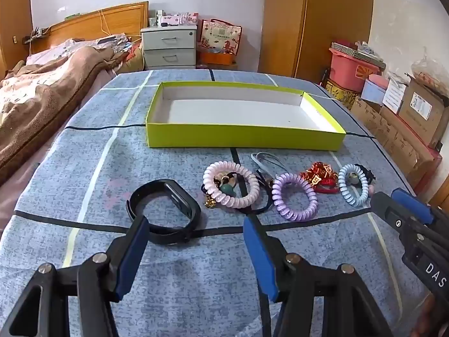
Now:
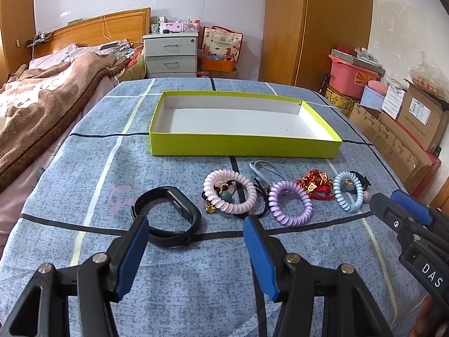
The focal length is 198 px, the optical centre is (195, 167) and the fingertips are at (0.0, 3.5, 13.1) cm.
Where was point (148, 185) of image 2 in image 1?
[144, 178]
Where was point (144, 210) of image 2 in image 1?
[140, 205]
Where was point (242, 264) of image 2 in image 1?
[245, 262]
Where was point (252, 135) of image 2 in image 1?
[254, 126]
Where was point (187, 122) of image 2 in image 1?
[185, 113]
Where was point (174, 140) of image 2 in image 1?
[172, 131]
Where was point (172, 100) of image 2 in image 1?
[170, 91]
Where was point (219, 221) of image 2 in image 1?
[220, 216]
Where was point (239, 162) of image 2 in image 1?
[240, 153]
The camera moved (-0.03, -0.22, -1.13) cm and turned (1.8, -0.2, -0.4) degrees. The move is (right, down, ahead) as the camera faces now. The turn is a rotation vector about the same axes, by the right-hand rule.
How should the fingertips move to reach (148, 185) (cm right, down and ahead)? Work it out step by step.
In image 1: (144, 178)
Lens distortion: small
Without the rotation = (144, 178) rotated by (-1.8, 0.2, 0.4) degrees = (145, 184)
Disparity in x = 145 - 148 = -3 px, too small to triangulate
Depth by eye ≈ 21.4 cm
Right of the camera = (x - centre x) · depth / focal length = (148 - 195) · 21.4 / 198 = -5.1 cm
Down from the camera = (y - centre y) · depth / focal length = (185 - 167) · 21.4 / 198 = 1.9 cm
Offset = (right, down, depth) - fingertips = (-5.1, 1.9, 21.4) - (0.0, 3.5, 13.1) = (-5.1, -1.6, 8.3) cm
If I closed now, would that point be between the fingertips? no
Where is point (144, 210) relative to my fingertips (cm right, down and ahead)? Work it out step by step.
In image 1: (140, 205)
Lens distortion: small
Without the rotation = (140, 205) rotated by (-1.8, 0.2, 0.4) degrees = (140, 211)
Disparity in x = 140 - 144 = -4 px, too small to triangulate
Depth by eye ≈ 18.7 cm
Right of the camera ≈ -5.0 cm
Down from the camera ≈ 4.2 cm
Offset = (right, down, depth) - fingertips = (-5.0, 4.2, 18.7) - (0.0, 3.5, 13.1) = (-5.0, 0.7, 5.6) cm
If I closed now, would that point be between the fingertips? no
